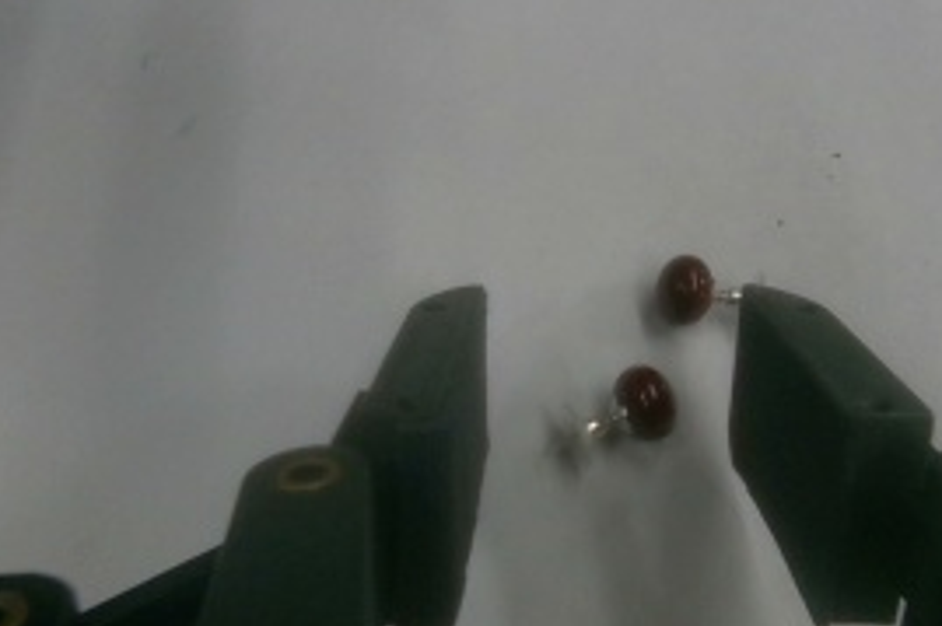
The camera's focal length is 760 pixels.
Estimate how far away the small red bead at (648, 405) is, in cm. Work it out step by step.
Physical size ≈ 1.2 cm
Opposite edges: (629, 368), (664, 437)
Size in the image = √((664 − 629)² + (437 − 368)²) = 77 px
Distance = focal length × physical size ÷ size in the image = 760 × 1.2 ÷ 77 = 11.8 cm
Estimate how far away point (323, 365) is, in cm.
12.0
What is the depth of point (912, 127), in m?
0.153
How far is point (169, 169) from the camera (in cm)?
13.5
